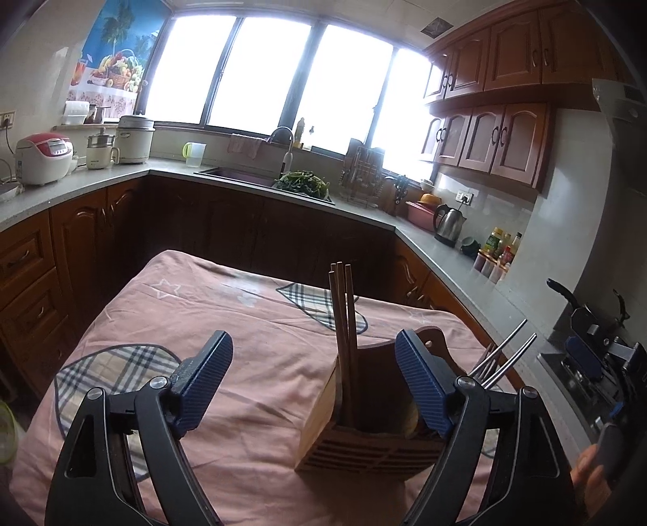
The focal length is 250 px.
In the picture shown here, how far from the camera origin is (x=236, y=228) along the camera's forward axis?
128.3cm

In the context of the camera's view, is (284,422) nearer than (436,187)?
Yes

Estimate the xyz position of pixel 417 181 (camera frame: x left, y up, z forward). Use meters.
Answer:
(-0.888, 0.706, 1.884)

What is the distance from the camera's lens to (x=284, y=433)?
0.796 feet

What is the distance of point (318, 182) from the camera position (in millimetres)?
1435

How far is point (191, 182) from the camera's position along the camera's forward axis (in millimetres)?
1154

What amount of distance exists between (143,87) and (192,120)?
0.65 m

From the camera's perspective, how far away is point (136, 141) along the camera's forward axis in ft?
3.49

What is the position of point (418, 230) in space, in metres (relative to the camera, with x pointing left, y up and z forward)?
(-0.669, 0.217, 1.449)

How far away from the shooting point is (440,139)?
1375 mm

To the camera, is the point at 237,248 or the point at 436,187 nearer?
the point at 237,248

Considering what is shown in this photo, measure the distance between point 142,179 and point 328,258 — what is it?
1.14 m

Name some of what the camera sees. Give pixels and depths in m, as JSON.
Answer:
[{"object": "wooden utensil holder", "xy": [364, 441], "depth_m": 0.159}]

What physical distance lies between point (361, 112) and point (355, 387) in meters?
2.04

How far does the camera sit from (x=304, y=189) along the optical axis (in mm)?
1399

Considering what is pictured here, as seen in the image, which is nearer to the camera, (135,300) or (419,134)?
(135,300)

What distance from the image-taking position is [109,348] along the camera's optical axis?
24.3cm

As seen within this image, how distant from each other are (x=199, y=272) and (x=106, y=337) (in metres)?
0.25
